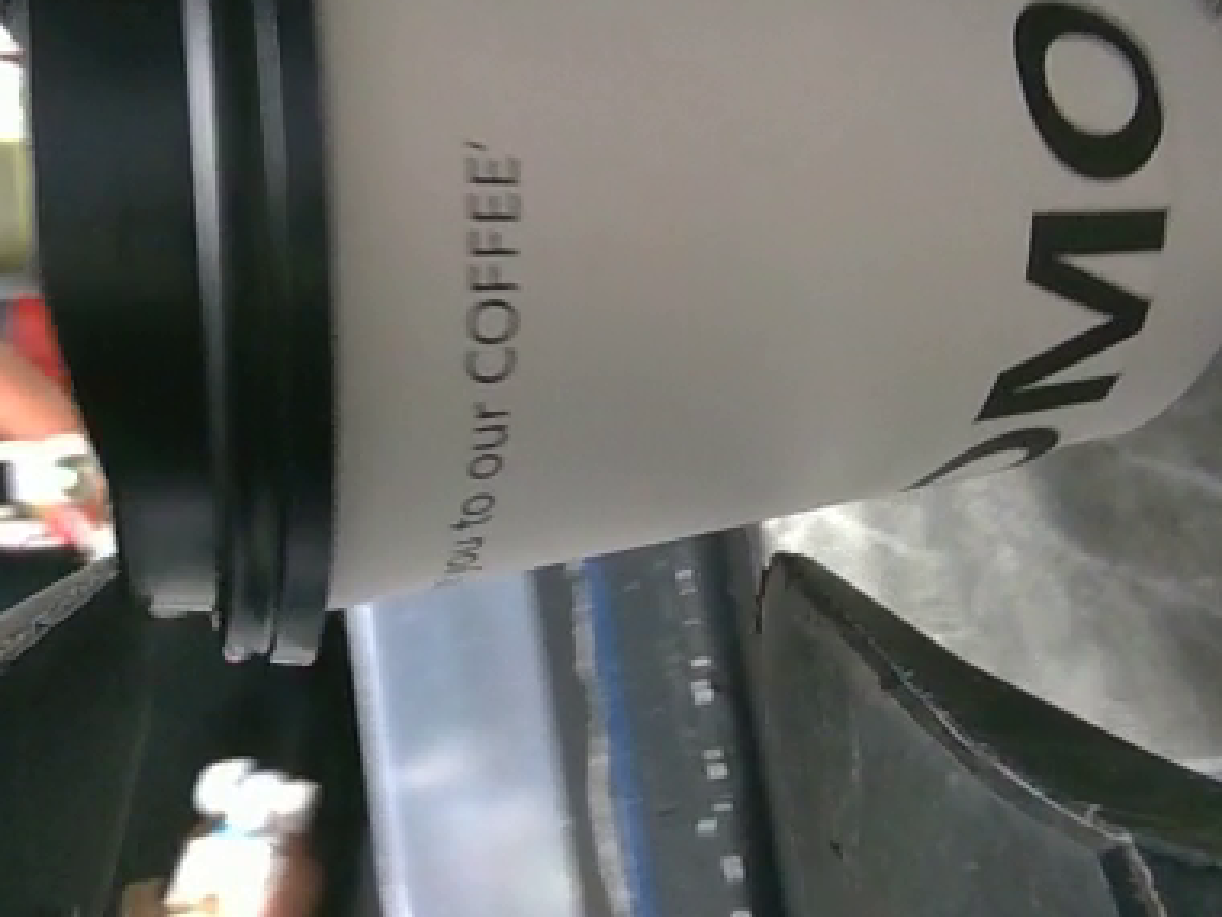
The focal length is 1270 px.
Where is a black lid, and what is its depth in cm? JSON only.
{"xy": [172, 24], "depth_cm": 10.0}
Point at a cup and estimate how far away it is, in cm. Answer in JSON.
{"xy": [593, 204], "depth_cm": 10.7}
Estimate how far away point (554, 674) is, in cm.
38.7
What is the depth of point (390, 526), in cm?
11.3
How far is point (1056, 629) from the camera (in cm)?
17.2
